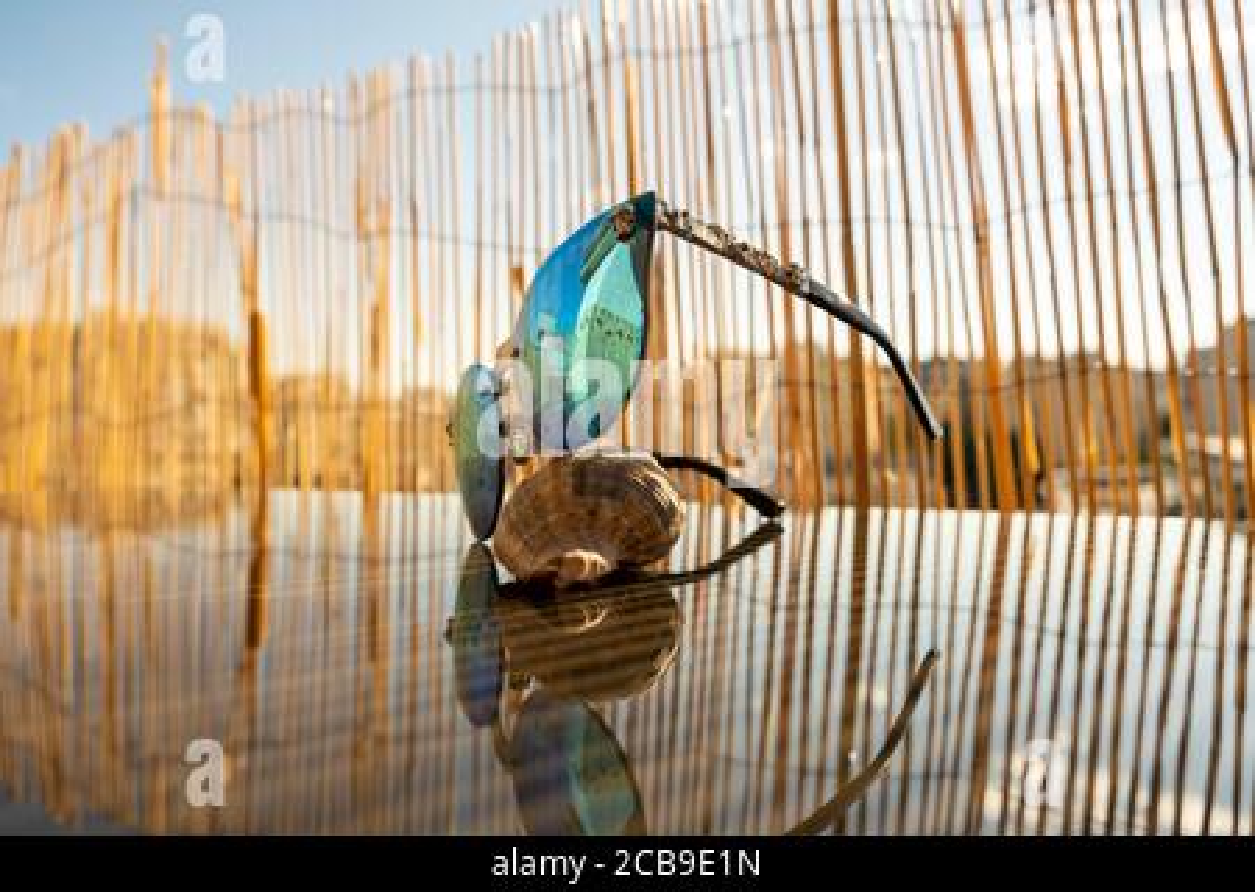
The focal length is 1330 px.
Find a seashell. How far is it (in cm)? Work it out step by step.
Location: (589, 519)
Opposite edges: (495, 542), (679, 497)
Span in the image = √((679 - 495)² + (542 - 497)²) = 189 px
Real span ≈ 4.3 cm
Depth = focal length · real span / span in the image = 1330 · 4.3 / 189 = 30.3 cm
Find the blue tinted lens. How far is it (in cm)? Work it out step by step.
Location: (587, 324)
Opposite edges: (556, 447), (623, 204)
Span in the image = √((623 - 556)² + (447 - 204)²) = 252 px
Real span ≈ 6.4 cm
Depth = focal length · real span / span in the image = 1330 · 6.4 / 252 = 33.8 cm
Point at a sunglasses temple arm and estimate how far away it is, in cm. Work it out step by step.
Location: (801, 291)
Opposite edges: (659, 202), (941, 427)
Span in the image = √((941 - 659)² + (427 - 202)²) = 361 px
Real span ≈ 9.7 cm
Depth = focal length · real span / span in the image = 1330 · 9.7 / 361 = 35.7 cm
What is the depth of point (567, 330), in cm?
33.0
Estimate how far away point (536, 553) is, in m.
0.29
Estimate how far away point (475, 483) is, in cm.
35.1
